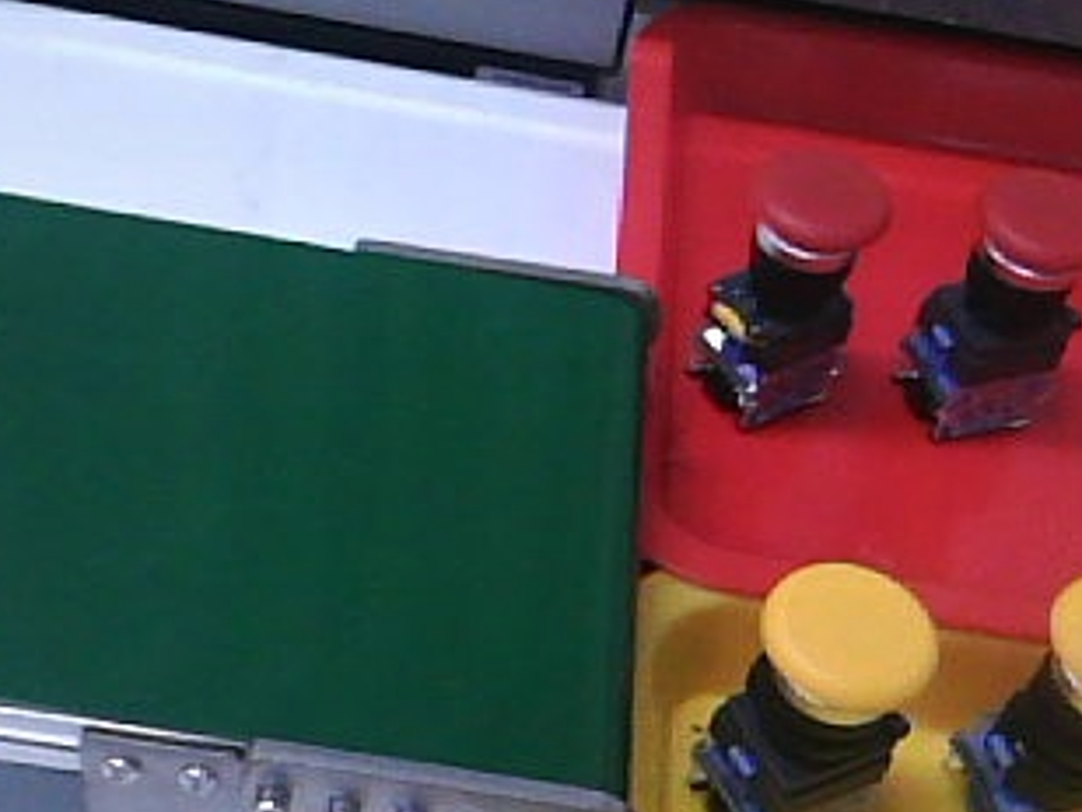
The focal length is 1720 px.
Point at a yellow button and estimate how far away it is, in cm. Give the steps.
Pixel: (849, 631)
Endpoints: (812, 566), (886, 713)
Size in the image = √((886 − 812)² + (713 − 566)²) = 165 px
Actual size ≈ 3.6 cm
Distance from the camera = focal length × actual size / size in the image = 1720 × 3.6 / 165 = 37.5 cm
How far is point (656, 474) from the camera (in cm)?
46.5
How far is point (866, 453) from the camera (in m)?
0.499
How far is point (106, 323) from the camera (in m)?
0.410
